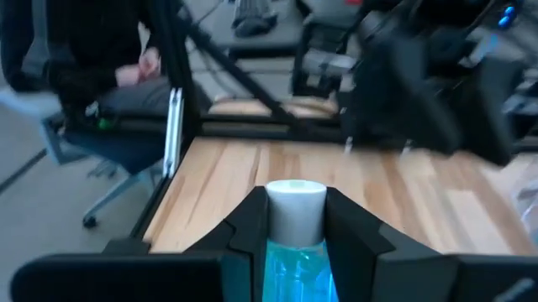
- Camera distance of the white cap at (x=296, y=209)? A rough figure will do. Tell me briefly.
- Estimated at 9cm.
